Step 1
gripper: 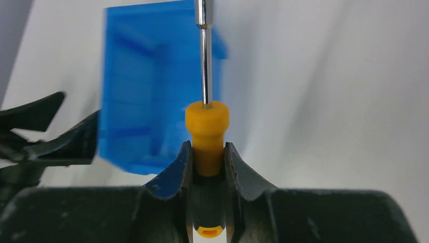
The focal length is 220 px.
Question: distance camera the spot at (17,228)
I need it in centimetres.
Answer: 3.1

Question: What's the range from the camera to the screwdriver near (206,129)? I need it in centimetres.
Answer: 11.4

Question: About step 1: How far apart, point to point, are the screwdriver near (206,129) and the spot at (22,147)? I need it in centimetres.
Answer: 32.1

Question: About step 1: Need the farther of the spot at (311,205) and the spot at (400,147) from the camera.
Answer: spot at (400,147)

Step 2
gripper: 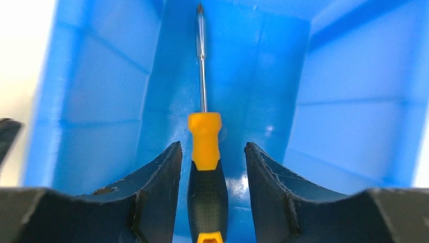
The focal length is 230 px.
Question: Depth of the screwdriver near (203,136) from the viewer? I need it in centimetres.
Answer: 17.7

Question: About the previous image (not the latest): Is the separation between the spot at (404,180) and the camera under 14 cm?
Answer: no

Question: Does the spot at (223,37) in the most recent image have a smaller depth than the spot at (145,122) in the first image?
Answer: yes

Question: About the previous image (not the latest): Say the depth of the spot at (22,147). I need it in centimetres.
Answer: 30.0

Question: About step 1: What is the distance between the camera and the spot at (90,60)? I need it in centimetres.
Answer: 43.6

